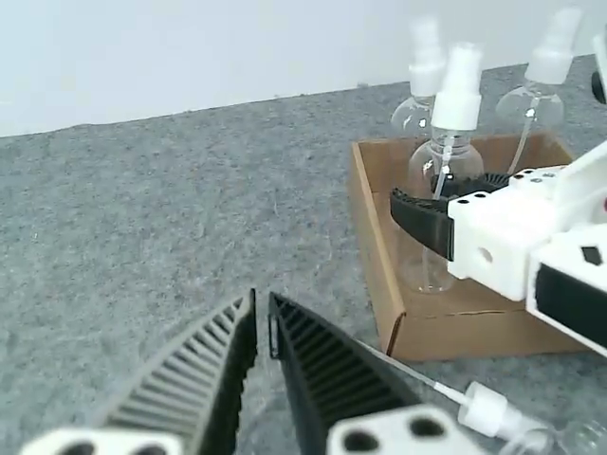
Along the camera's viewing axis, the point at (311, 31) is 53 centimetres out.
Between the point at (23, 84) and the point at (157, 365), the nearer to the camera turns out to be the point at (157, 365).
Of the point at (279, 232) and the point at (498, 237), the shallower in depth is the point at (498, 237).
The point at (125, 118) appears at a camera distance of 54 centimetres.
A straight line from the point at (279, 232) to the point at (498, 237) would be 21 centimetres long.
From the lens, the point at (23, 277) is about 35 centimetres away.
A string stretched from the point at (311, 31) to the point at (157, 365) would measure 52 centimetres.
